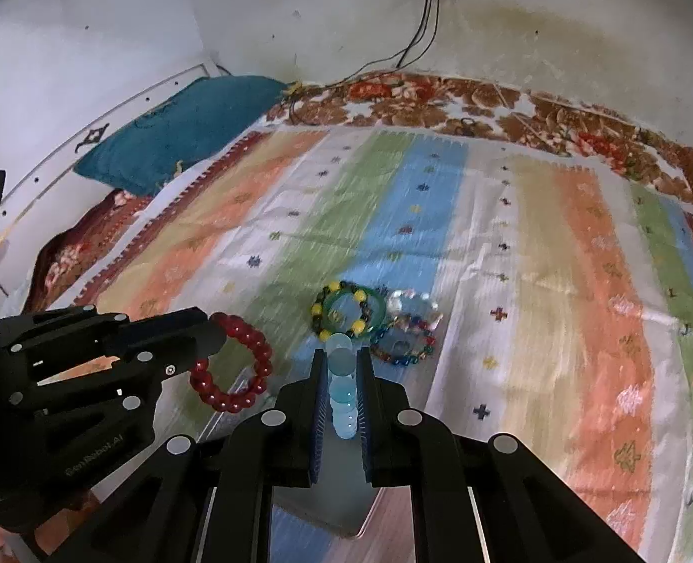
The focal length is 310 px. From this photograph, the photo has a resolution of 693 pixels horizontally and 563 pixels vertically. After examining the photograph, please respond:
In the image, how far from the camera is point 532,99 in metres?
0.614

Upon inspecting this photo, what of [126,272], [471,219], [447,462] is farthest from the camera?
[126,272]

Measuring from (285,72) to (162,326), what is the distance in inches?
43.98

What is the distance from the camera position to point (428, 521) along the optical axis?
44mm

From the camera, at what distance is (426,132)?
64.1 cm

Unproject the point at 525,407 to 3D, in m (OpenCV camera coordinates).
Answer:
(0.171, 0.119, 0.240)

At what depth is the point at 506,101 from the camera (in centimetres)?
65.2

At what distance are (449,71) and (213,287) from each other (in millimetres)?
865

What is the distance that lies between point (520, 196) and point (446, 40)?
0.594 meters

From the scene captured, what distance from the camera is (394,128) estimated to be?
67.0 centimetres

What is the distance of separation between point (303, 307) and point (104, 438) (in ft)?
1.002

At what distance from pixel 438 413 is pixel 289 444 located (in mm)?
221

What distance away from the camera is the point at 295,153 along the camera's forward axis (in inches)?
25.18

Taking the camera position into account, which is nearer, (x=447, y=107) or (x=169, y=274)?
(x=169, y=274)

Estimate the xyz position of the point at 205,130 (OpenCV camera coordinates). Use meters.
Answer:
(-0.385, -0.417, 0.710)

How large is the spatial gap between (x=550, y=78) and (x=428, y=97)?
0.384 metres

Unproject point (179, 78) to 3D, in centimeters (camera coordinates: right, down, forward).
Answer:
(-63.3, -77.5, 85.6)

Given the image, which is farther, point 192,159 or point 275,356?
point 192,159

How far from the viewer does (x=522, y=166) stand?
510 millimetres

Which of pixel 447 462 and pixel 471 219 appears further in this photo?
pixel 471 219

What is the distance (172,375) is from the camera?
0.368 feet

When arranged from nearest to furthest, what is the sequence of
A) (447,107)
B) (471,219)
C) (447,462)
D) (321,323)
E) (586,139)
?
(447,462)
(321,323)
(471,219)
(586,139)
(447,107)

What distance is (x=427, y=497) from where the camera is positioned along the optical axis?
50mm
